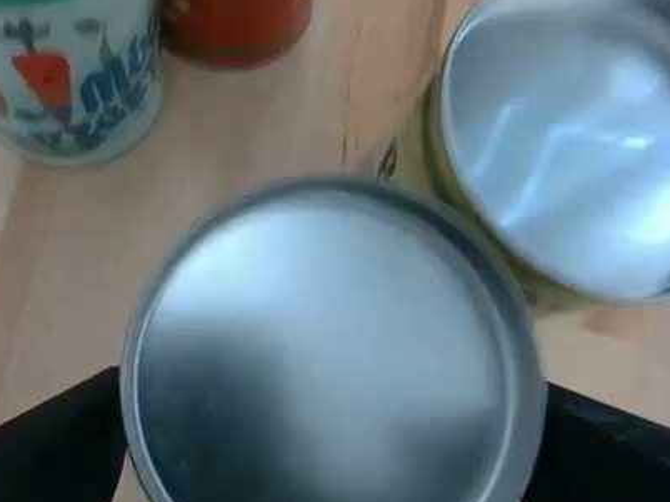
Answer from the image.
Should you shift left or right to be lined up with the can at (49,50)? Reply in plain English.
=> Going by the photo, left.
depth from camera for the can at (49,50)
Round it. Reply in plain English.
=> About 5 inches.
